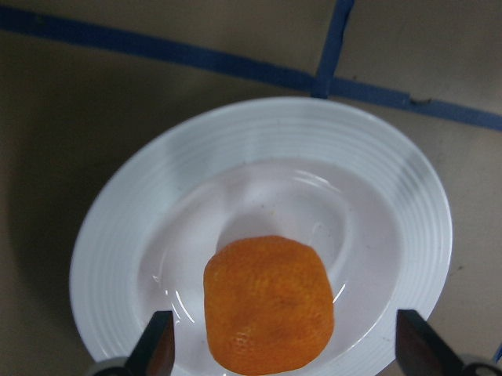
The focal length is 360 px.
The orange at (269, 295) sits 0.7 inches from the gripper's fingertips.
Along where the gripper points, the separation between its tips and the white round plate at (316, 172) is 1.7 inches.
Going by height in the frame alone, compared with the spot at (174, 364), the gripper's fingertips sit higher.
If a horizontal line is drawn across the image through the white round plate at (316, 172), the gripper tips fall below it.
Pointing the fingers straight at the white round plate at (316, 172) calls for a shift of 0.8 inches right and 2.4 inches up.
